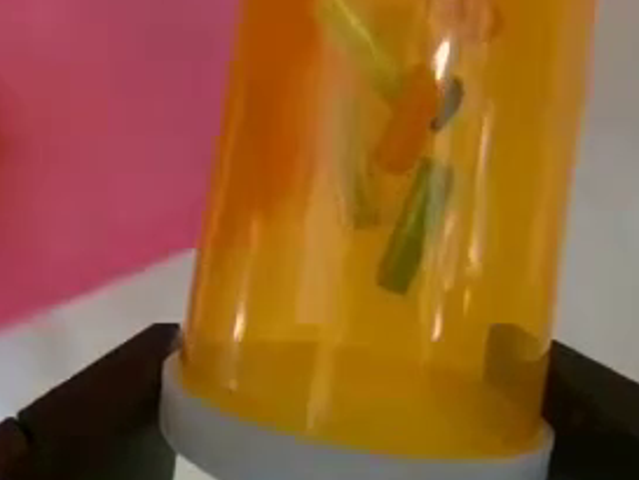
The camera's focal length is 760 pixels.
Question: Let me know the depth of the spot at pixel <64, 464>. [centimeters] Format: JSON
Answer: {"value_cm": 6.4}

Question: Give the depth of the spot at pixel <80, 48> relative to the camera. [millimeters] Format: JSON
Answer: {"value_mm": 225}

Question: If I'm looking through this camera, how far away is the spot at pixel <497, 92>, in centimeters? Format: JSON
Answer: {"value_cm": 8.3}

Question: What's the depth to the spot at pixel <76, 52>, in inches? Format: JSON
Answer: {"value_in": 8.9}

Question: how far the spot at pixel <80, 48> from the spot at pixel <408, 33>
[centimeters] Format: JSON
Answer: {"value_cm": 16.9}

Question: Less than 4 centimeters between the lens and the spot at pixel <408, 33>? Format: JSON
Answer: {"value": false}

